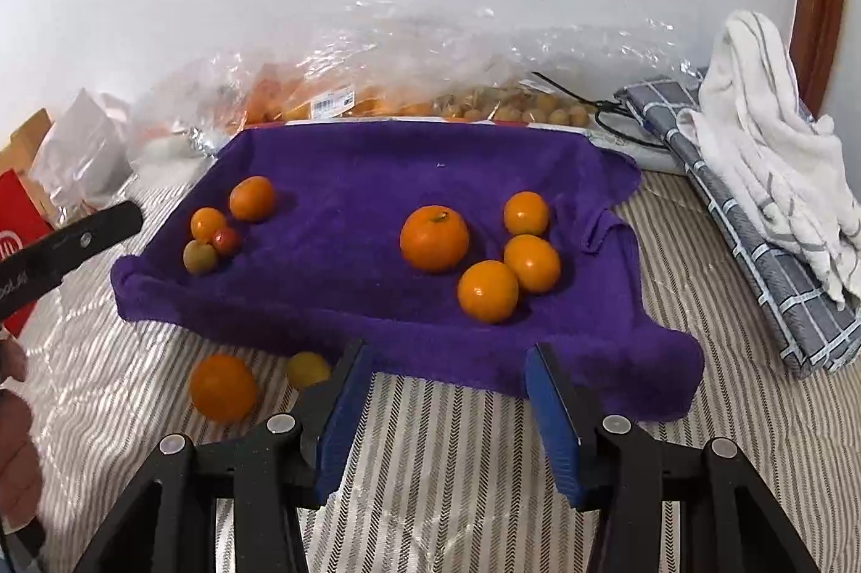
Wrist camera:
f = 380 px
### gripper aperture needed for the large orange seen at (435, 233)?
Approx. 4.2 cm.

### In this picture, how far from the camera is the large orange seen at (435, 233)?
Approx. 22.3 cm.

